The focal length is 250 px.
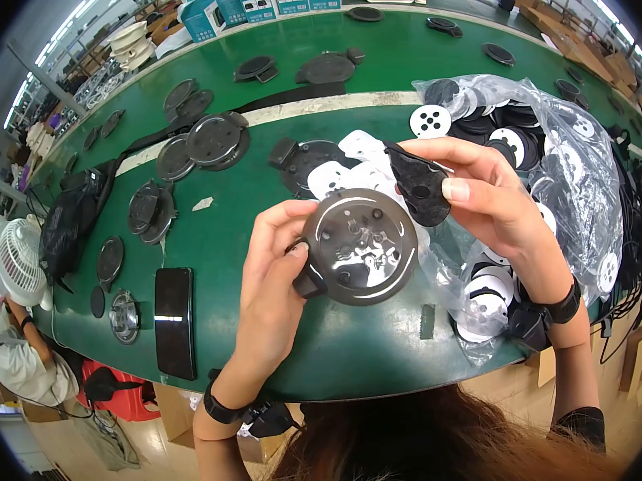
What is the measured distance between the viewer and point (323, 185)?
11.23 inches

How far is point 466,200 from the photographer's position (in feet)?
0.393

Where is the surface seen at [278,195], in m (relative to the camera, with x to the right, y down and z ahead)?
(-0.055, -0.058, 0.315)

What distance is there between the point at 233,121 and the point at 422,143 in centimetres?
30.5

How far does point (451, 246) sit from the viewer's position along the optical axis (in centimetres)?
23.5

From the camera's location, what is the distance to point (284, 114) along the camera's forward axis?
35.3 centimetres

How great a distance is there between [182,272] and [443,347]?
0.344 metres

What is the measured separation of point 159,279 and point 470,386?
1025mm

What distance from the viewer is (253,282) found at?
16.0 centimetres

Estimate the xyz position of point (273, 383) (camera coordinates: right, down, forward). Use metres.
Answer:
(-0.059, 0.174, 0.261)

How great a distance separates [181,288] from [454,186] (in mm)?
327

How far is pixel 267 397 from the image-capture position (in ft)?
0.747

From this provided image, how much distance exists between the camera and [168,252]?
0.321m

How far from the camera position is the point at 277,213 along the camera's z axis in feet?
0.575

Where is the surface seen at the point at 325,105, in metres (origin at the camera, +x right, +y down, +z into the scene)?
(0.005, -0.212, 0.347)

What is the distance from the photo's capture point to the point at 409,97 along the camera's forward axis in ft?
1.102

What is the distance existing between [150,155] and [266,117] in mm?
252
